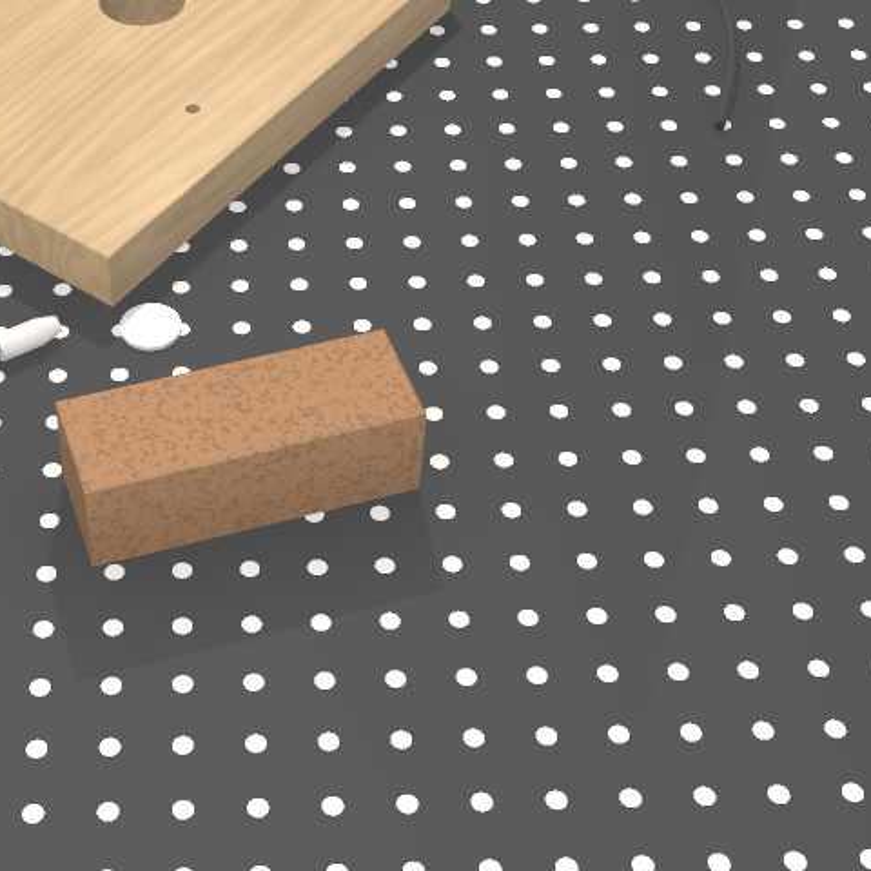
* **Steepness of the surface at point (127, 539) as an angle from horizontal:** 90 deg
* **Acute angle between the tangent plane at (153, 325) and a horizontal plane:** 0 deg
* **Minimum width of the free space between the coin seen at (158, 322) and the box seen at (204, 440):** 4.5 cm
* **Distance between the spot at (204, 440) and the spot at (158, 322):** 9.2 cm
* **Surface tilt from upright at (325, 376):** 90 deg
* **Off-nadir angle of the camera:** 42 deg
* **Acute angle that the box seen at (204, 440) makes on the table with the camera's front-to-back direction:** 65 deg
